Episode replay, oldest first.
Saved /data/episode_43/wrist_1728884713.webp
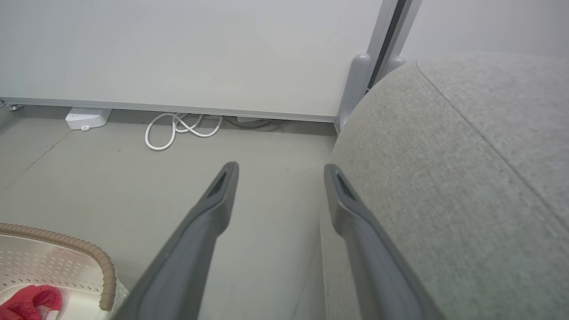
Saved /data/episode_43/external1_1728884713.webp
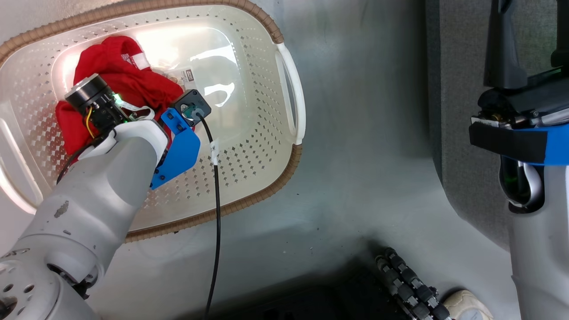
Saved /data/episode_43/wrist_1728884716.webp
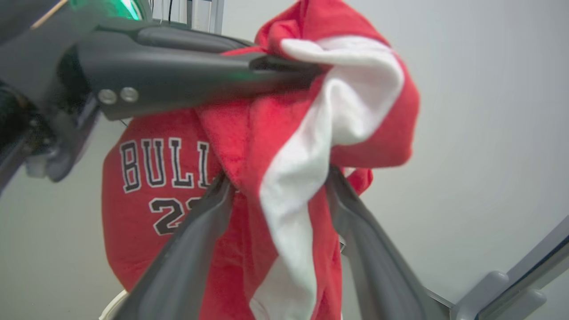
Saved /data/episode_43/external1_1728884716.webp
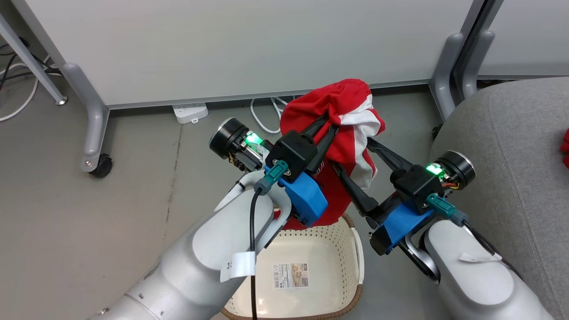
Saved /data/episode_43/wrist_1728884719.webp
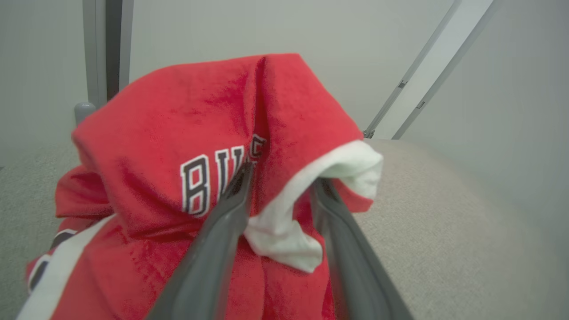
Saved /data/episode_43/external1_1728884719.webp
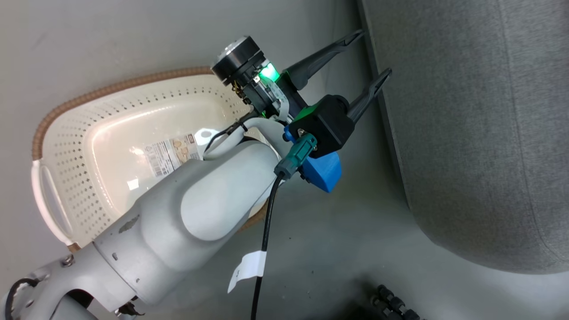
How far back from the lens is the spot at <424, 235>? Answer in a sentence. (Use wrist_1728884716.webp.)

The z-distance from the camera to the spot at <424, 235> is 21.7 inches.

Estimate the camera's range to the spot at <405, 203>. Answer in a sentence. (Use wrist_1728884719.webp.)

In camera coordinates, the spot at <405, 203> has a depth of 12.9 inches.

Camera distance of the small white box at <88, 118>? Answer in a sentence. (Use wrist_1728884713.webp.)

The distance from the camera to the small white box at <88, 118> is 22.7 inches.

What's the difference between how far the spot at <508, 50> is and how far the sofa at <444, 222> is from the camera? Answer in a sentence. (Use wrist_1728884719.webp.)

With the sofa at <444, 222> set to zero depth, the spot at <508, 50> sits at 12.7 inches.

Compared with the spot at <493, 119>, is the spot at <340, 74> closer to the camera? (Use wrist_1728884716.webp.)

Yes.

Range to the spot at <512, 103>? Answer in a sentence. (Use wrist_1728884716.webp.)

From the lens, the spot at <512, 103> is about 15.2 inches away.

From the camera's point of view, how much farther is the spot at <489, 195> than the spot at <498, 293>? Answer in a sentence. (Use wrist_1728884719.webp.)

The extra depth of the spot at <489, 195> over the spot at <498, 293> is 10.1 inches.

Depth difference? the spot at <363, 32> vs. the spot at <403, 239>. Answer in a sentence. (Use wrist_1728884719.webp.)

Measured from the camera, the spot at <363, 32> sits behind the spot at <403, 239> by 17.6 inches.

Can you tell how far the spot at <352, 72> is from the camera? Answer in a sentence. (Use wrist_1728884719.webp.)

Along the camera's viewing axis, the spot at <352, 72> is 31.6 inches out.

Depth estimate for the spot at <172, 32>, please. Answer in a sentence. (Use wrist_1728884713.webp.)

The range from the camera to the spot at <172, 32> is 17.1 inches.

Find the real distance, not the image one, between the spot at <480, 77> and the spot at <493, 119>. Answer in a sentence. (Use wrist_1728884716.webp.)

The segment joining the spot at <480, 77> and the spot at <493, 119> has a length of 3.4 inches.

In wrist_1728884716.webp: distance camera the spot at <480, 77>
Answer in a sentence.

The camera sees the spot at <480, 77> at a depth of 15.9 inches.

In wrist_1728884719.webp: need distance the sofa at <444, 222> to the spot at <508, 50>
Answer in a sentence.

As the crow flies, the sofa at <444, 222> to the spot at <508, 50> is 28.6 inches.

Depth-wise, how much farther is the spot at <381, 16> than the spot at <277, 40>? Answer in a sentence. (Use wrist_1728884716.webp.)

The difference in camera distance, the spot at <381, 16> minus the spot at <277, 40>, is 15.3 inches.

